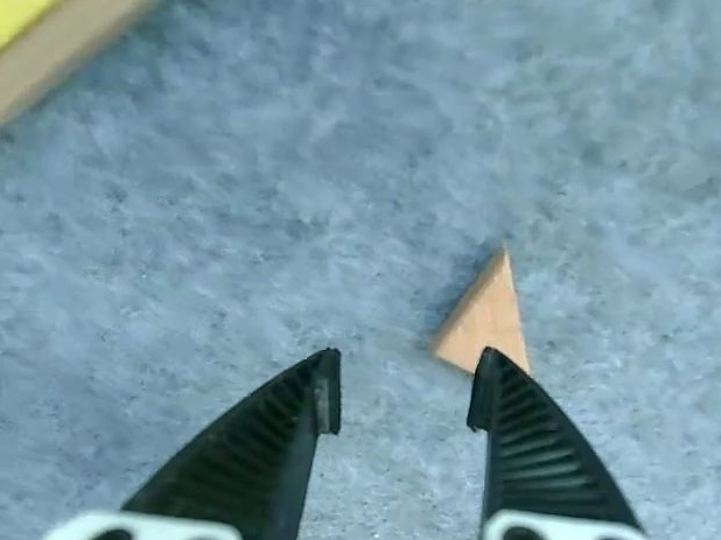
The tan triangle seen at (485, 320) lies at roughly 5.6 in from the camera.
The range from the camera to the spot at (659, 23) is 4.6 in.
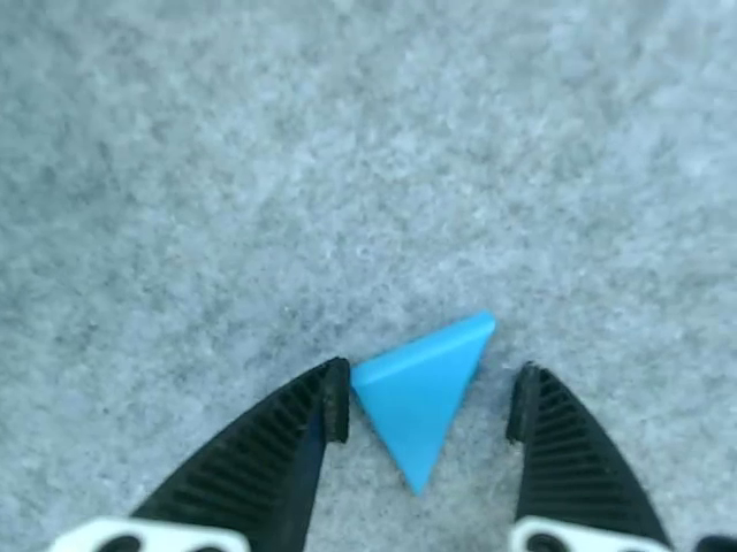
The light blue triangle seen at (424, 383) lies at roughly 4.5 in from the camera.
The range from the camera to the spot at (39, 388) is 5.2 in.
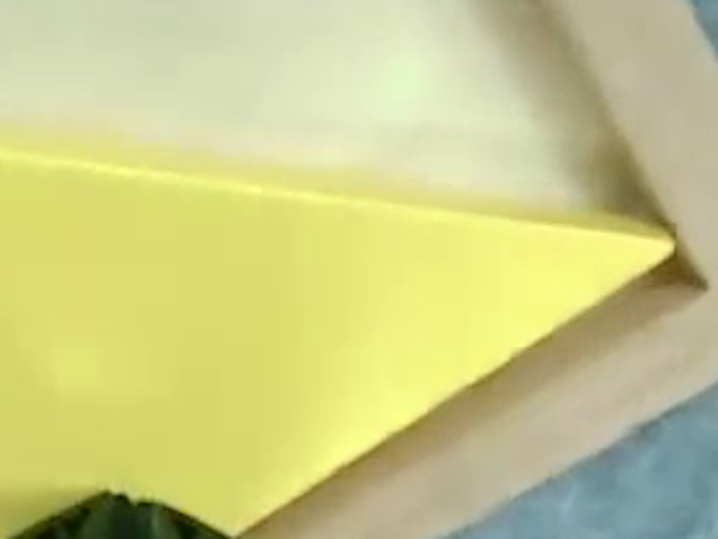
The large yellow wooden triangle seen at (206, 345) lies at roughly 4.5 in from the camera.
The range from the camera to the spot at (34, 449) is 4.6 in.
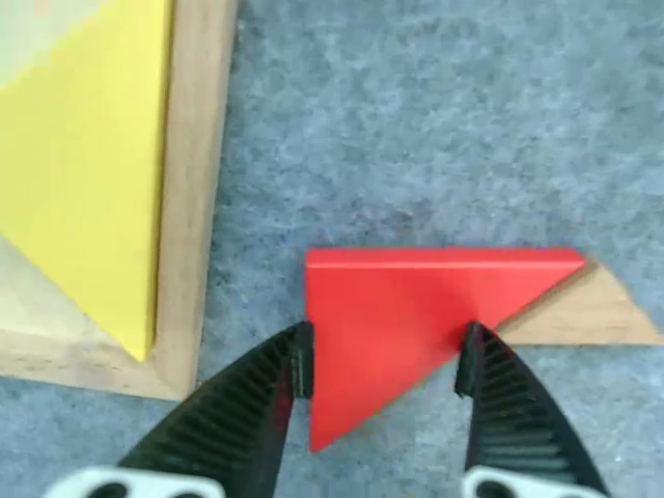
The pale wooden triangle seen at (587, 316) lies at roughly 4.7 in from the camera.
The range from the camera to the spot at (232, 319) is 5.0 in.
